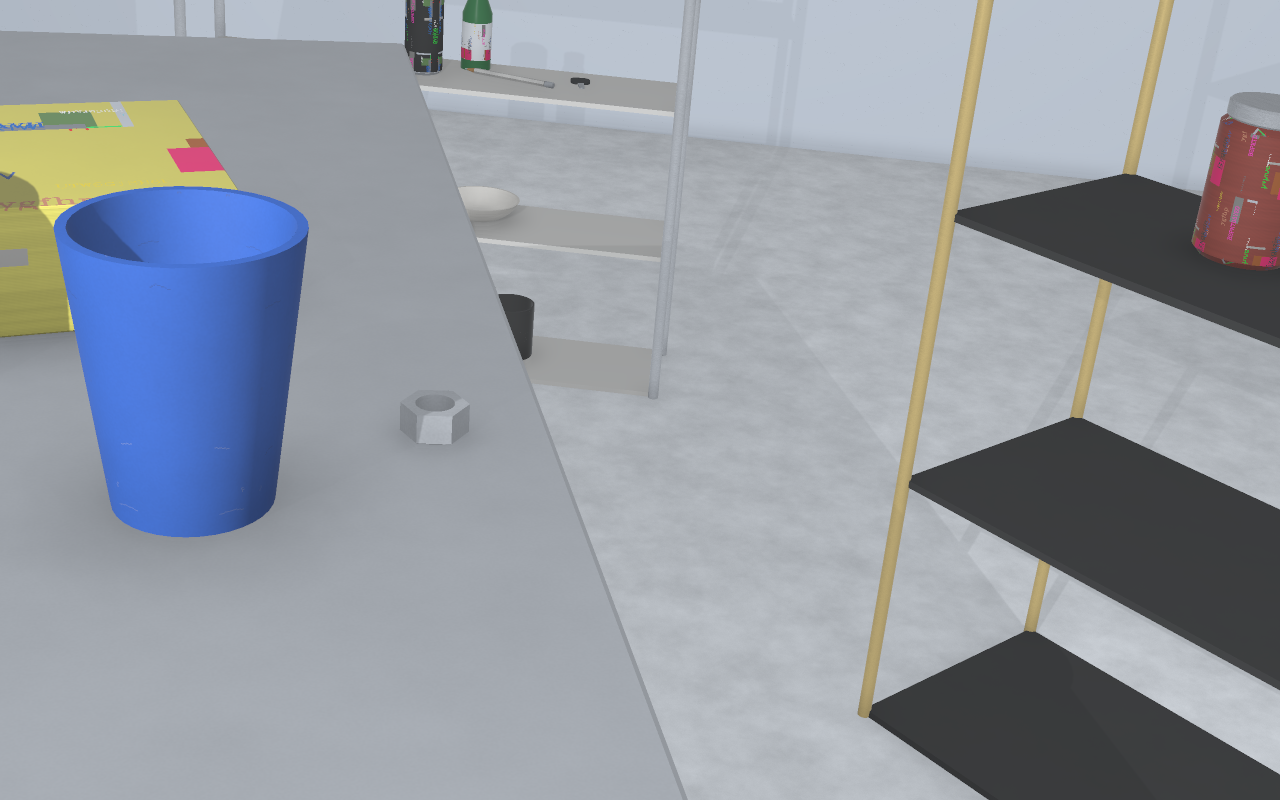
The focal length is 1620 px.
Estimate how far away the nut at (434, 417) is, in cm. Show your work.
Actual size ≈ 2.2 cm
Edges: (400, 417), (468, 417)
Size in pixels = 468 - 400 = 68 px
Distance from the camera = focal length × actual size / size in pixels = 1620 × 2.2 / 68 = 52.4 cm
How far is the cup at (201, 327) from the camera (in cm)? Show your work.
Actual size ≈ 9.9 cm
Edges: (172, 186), (243, 526)
Size in pixels = √((243 - 172)² + (526 - 186)²) = 347 px
Distance from the camera = focal length × actual size / size in pixels = 1620 × 9.9 / 347 = 46.2 cm
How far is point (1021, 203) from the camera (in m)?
1.512
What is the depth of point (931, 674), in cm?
178.1
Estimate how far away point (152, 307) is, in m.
0.414
